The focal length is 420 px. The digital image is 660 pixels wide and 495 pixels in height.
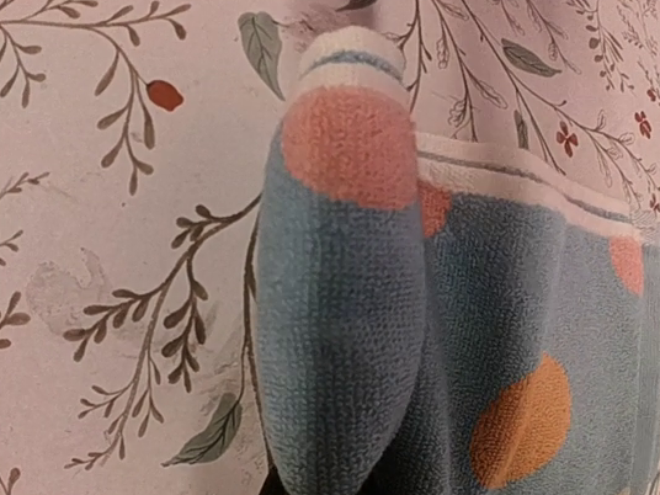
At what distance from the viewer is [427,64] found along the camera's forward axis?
0.132 m

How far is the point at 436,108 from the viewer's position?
0.428ft

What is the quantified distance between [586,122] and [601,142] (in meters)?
0.012

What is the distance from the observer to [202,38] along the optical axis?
109mm

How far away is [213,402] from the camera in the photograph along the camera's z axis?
100mm

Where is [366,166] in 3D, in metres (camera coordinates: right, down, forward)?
(0.006, -0.014, 0.073)

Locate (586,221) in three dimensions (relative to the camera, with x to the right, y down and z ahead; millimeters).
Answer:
(94, -10, 133)

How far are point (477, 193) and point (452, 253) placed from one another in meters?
0.019

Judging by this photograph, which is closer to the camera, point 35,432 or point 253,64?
point 35,432

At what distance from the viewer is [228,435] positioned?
0.327 ft

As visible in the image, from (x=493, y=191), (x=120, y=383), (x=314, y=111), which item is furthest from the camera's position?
(x=493, y=191)

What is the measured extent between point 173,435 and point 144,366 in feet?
0.064

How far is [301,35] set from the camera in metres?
0.119

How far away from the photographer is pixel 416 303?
0.078 meters

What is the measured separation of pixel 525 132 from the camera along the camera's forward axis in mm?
143

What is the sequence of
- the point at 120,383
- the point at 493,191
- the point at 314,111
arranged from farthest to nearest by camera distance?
the point at 493,191
the point at 120,383
the point at 314,111

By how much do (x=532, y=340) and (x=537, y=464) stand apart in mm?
42

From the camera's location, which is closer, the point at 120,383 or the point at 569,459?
the point at 120,383

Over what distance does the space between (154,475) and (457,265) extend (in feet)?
0.318

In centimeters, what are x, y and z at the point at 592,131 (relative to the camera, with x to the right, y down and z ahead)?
(11.8, -5.2, 15.8)

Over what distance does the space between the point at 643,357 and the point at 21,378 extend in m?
0.215

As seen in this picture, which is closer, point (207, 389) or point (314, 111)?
point (314, 111)

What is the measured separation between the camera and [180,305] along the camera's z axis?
100 mm
